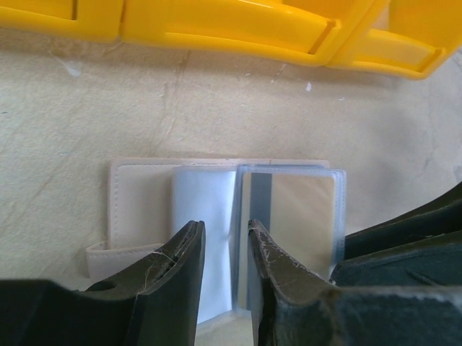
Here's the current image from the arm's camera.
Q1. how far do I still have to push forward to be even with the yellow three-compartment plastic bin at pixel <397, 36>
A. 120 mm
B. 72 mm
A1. A

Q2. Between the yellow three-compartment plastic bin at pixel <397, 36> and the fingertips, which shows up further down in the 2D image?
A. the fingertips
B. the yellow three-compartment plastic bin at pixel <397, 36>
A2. A

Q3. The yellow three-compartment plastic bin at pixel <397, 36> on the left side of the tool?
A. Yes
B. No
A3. B

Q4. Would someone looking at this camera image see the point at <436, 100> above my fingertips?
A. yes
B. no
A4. A

